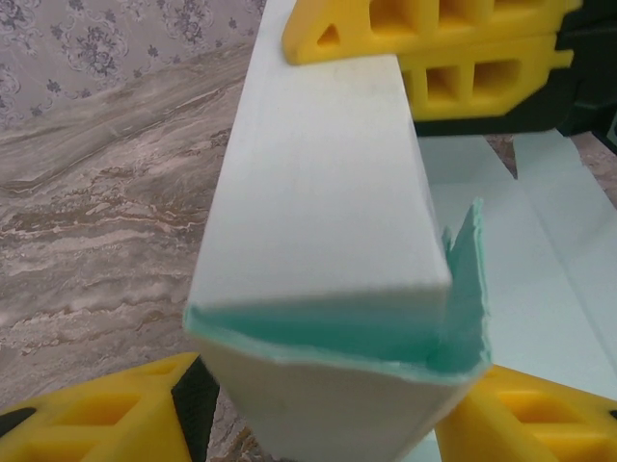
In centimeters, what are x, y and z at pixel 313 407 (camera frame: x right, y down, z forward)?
(0.0, 3.2, 6.8)

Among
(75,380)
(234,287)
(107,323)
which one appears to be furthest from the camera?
(107,323)

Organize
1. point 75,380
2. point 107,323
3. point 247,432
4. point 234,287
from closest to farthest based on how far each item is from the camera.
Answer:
point 234,287 < point 247,432 < point 75,380 < point 107,323

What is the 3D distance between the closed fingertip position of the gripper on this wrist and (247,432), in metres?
0.081

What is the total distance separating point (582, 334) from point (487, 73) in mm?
137

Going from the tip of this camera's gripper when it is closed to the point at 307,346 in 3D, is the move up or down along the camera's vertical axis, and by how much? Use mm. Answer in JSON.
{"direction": "up", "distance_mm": 17}

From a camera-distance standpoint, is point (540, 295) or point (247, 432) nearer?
point (247, 432)

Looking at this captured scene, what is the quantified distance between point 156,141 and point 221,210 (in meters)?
0.295

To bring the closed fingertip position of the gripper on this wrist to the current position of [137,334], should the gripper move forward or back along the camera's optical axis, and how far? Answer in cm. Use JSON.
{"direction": "forward", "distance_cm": 9.7}

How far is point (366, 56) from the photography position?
9.0 centimetres

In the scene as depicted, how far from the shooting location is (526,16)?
0.252 feet

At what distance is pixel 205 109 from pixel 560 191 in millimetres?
301

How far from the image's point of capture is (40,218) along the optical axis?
0.264 m

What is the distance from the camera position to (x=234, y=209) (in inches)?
2.59

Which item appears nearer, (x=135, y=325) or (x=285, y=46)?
(x=285, y=46)

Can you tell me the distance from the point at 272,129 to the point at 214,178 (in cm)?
21.2

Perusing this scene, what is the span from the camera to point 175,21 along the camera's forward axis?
0.449 meters

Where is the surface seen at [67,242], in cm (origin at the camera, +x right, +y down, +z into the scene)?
(-15.9, 0.7, 24.3)

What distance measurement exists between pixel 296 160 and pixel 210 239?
0.022 meters

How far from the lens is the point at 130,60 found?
43.3cm

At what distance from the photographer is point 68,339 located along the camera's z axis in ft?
0.627

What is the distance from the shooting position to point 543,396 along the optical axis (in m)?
0.068

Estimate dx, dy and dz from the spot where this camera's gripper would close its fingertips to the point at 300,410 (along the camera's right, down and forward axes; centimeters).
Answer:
(-0.4, -0.2, -2.3)

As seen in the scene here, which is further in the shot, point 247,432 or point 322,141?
point 247,432

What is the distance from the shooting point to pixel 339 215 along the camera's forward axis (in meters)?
0.060

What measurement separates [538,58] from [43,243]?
0.282 m

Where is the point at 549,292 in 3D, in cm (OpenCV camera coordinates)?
(11.7, 3.0, 18.5)
